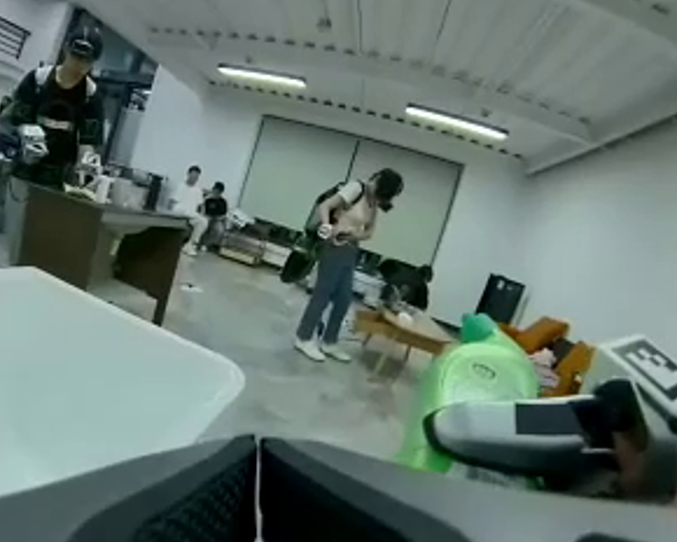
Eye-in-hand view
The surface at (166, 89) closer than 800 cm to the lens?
Yes
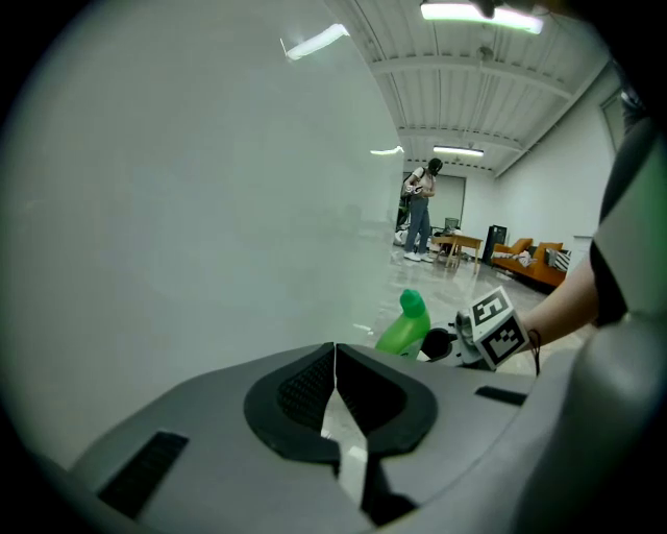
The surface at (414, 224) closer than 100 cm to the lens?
No
